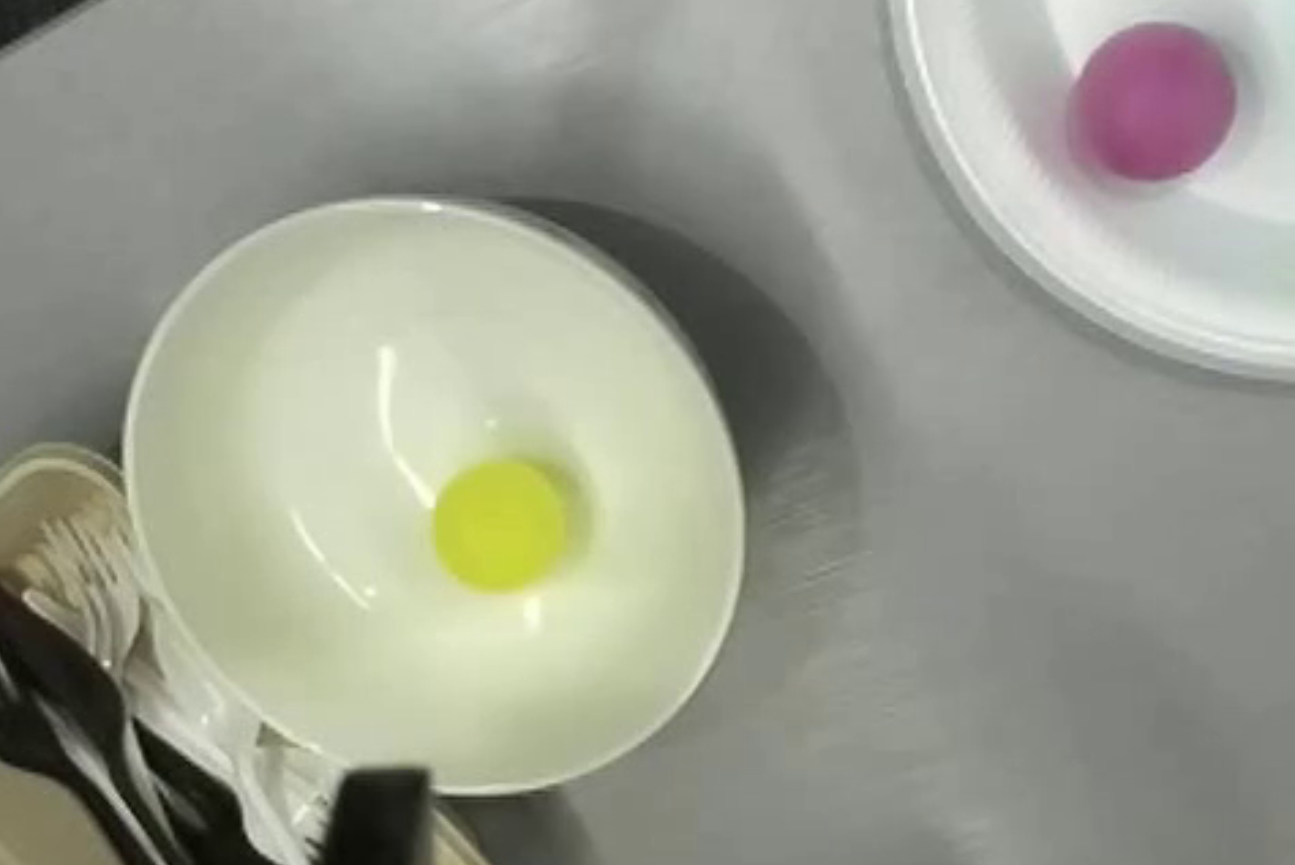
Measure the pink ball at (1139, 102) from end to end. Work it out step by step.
Actual size ≈ 4.0 cm
Opposite edges: (1070, 102), (1236, 102)
Size in the image = 1236 - 1070 = 166 px
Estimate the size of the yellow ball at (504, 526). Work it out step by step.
Actual size ≈ 4.0 cm
Opposite edges: (434, 526), (571, 526)
Size in the image = 571 - 434 = 137 px
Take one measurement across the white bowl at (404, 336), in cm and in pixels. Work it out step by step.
Actual size ≈ 17.5 cm
Opposite edges: (129, 496), (742, 496)
Size in the image = 742 - 129 = 613 px
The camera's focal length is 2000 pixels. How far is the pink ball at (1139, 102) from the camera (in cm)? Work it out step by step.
Distance from the camera = focal length × actual size / size in the image = 2000 × 4.0 / 166 = 48.2 cm
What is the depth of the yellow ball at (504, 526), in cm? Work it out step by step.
Distance from the camera = focal length × actual size / size in the image = 2000 × 4.0 / 137 = 58.4 cm
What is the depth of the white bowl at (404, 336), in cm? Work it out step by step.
Distance from the camera = focal length × actual size / size in the image = 2000 × 17.5 / 613 = 57.1 cm
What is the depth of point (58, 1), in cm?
144.8
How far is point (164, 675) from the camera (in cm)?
66.7
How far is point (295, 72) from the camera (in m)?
0.582
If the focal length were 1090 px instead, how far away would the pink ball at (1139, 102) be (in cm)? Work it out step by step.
Distance from the camera = focal length × actual size / size in the image = 1090 × 4.0 / 166 = 26.3 cm
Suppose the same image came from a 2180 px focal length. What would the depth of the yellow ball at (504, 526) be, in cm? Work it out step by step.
Distance from the camera = focal length × actual size / size in the image = 2180 × 4.0 / 137 = 63.6 cm
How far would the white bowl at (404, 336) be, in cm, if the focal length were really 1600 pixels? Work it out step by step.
Distance from the camera = focal length × actual size / size in the image = 1600 × 17.5 / 613 = 45.7 cm
